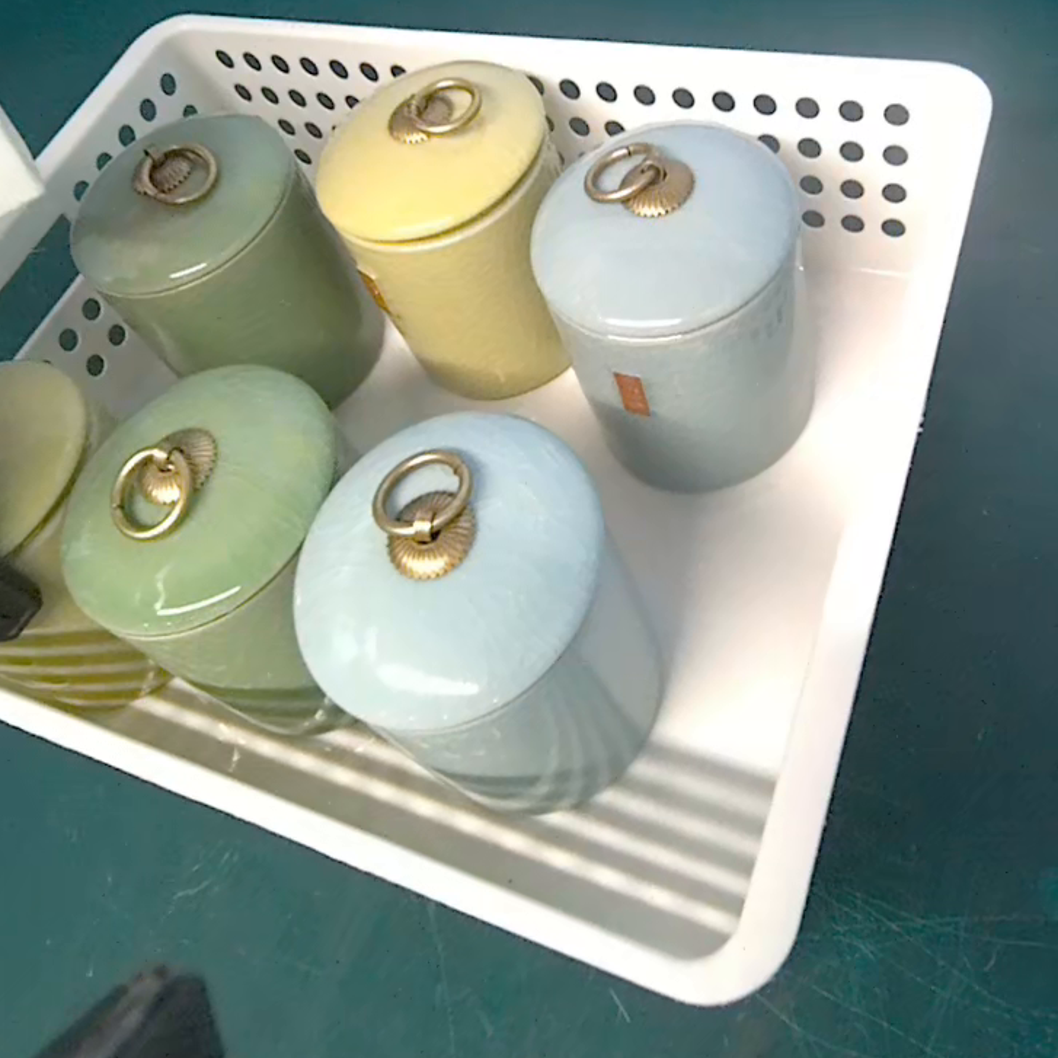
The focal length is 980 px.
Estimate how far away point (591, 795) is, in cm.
29.3
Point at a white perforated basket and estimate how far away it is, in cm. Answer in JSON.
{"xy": [661, 882], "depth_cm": 28.2}
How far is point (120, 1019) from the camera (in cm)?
8.4
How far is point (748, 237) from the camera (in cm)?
27.9
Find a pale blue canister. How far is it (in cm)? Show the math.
Location: (476, 633)
Endpoints: (320, 684), (624, 562)
Apparent size = √((624 − 320)² + (684 − 562)²) = 328 px
Real size ≈ 7.8 cm
Distance from the camera = focal length × real size ÷ apparent size = 980 × 7.8 ÷ 328 = 23.3 cm
